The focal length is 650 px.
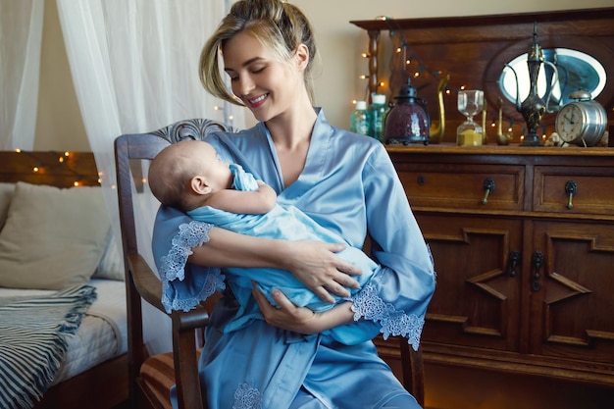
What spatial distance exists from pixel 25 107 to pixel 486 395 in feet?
7.38

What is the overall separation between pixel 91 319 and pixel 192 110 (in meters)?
0.82

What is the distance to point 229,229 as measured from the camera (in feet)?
4.14

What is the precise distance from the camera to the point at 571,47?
234 centimetres

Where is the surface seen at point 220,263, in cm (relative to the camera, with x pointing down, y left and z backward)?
(11, 17, -124)

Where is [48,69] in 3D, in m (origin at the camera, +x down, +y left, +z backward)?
(-0.61, 1.16, -2.92)

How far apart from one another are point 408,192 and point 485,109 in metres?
0.46

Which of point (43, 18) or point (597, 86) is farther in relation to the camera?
point (43, 18)

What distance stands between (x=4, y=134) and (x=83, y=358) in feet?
4.01

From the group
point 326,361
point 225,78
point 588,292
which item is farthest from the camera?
point 225,78

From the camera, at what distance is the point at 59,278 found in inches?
95.0

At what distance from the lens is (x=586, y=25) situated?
2.32m

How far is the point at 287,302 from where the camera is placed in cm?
121

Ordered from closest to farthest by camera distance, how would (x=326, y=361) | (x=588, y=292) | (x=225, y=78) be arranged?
(x=326, y=361) → (x=588, y=292) → (x=225, y=78)

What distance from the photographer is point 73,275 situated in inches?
95.3

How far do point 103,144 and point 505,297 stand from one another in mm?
1448

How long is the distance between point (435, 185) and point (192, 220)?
1152 millimetres

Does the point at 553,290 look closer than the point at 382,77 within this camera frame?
Yes

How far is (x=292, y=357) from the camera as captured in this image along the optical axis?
1.25 meters

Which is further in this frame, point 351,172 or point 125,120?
point 125,120

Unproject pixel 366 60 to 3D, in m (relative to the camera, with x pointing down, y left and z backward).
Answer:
(-0.59, -0.24, -2.66)

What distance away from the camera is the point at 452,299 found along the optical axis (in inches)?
88.4

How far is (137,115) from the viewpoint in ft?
7.46
